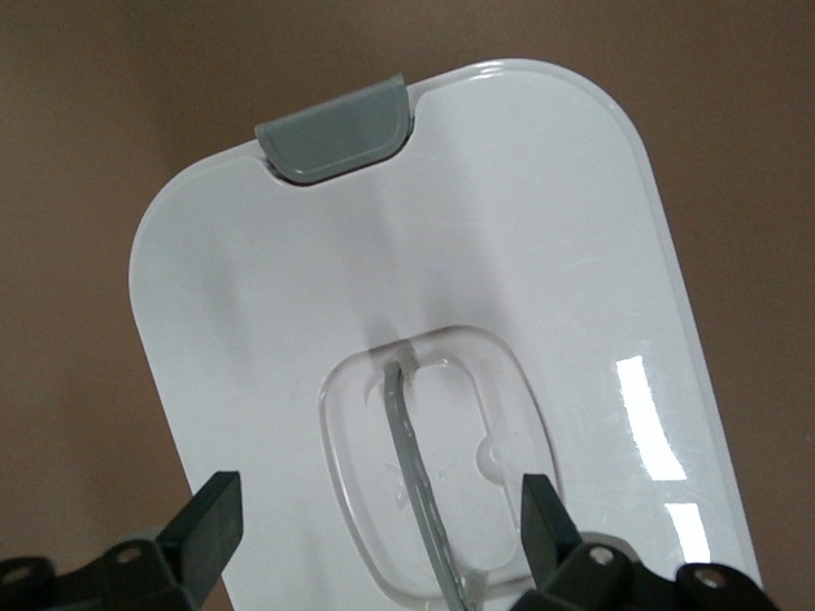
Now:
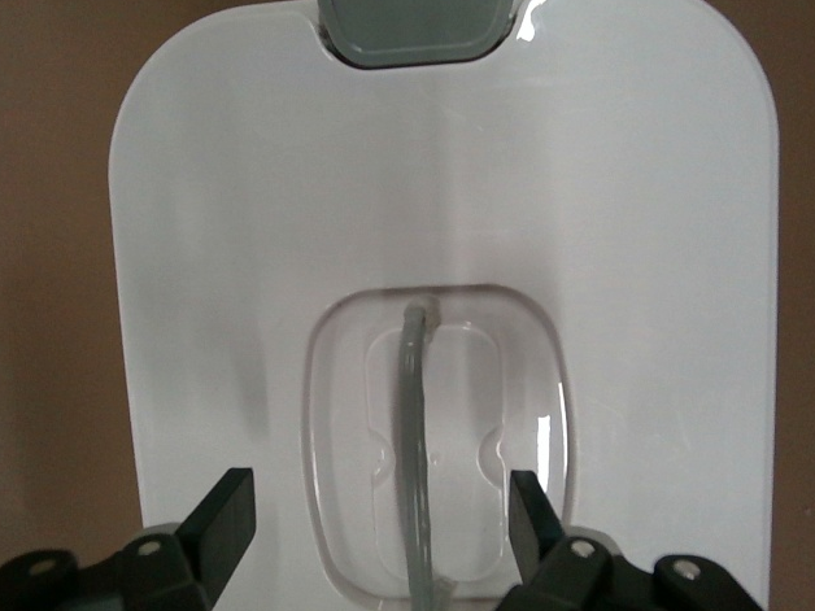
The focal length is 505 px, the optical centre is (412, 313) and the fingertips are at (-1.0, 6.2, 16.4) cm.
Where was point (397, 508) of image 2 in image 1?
[417, 523]
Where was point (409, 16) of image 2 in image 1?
[333, 138]
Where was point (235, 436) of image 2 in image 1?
[277, 490]
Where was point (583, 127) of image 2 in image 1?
[491, 188]
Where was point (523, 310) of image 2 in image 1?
[484, 339]
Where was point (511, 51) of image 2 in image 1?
[419, 142]
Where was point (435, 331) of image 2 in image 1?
[414, 374]
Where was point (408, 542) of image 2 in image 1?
[429, 551]
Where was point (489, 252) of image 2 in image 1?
[444, 302]
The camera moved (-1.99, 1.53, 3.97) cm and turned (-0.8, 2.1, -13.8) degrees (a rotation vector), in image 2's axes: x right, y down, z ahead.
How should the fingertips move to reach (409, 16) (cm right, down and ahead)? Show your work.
In image 1: (333, 138)
Lens distortion: small
With the camera's turn undone = (333, 138) rotated by (0.8, -2.1, 13.8) degrees = (359, 113)
Shift in y = 113 − 16 = 97 px
Pixels from centre = 113 − 313 = -200 px
Depth = (focal length × move down − pixels from centre × move ahead) ÷ shift = (505 × 1.53 − (-200) × 3.97) ÷ 97 = (772.65 − (-794)) ÷ 97 = 1566.65 ÷ 97 = 16.2 cm
Right of the camera = (x − centre x) × depth ÷ focal length = (409 − 412) × 16.2 ÷ 505 = -0.1 cm
Down from the camera = (y − centre y) × depth ÷ focal length = (16 − 313) × 16.2 ÷ 505 = -9.5 cm
Offset = (right, down, depth) − fingertips = (-0.1, -9.5, 16.2) − (-1.0, 6.2, 16.4) = (0.9, -15.7, -0.2) cm
Between the fingers? no
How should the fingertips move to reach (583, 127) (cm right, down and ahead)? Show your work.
In image 1: (491, 188)
Lens distortion: small
With the camera's turn undone = (491, 188) rotated by (0.8, -2.1, 13.8) degrees = (501, 202)
Shift in x = 501 − 583 = -82 px
Pixels from centre = 501 − 412 = 89 px
Depth = (focal length × move right − pixels from centre × move ahead) ÷ shift = (505 × (-1.99) − 89 × 3.97) ÷ (-82) = (-1004.95 − 353.33) ÷ (-82) = -1358.28 ÷ (-82) = 16.6 cm
Right of the camera = (x − centre x) × depth ÷ focal length = (583 − 412) × 16.6 ÷ 505 = 5.6 cm
Down from the camera = (y − centre y) × depth ÷ focal length = (127 − 313) × 16.6 ÷ 505 = -6.1 cm
Offset = (right, down, depth) − fingertips = (5.6, -6.1, 16.6) − (-1.0, 6.2, 16.4) = (6.6, -12.3, 0.2) cm
Between the fingers? no
